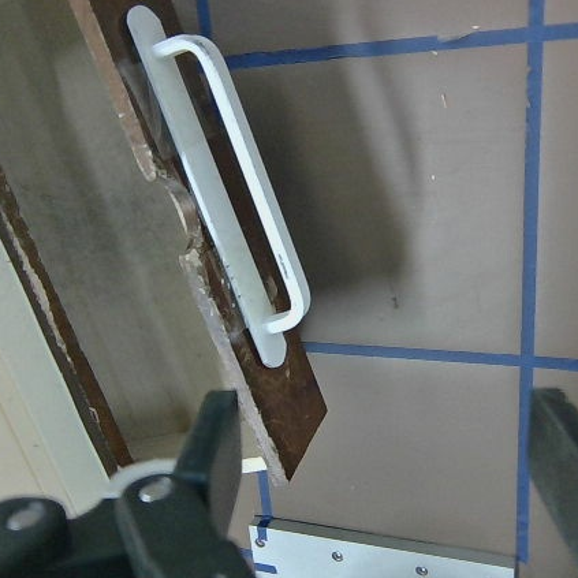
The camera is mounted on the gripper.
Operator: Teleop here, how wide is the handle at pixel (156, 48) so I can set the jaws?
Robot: Maybe 39 mm.
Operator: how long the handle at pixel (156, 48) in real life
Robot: Best guess, 164 mm.
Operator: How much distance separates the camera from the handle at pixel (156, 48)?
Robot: About 319 mm from the camera.
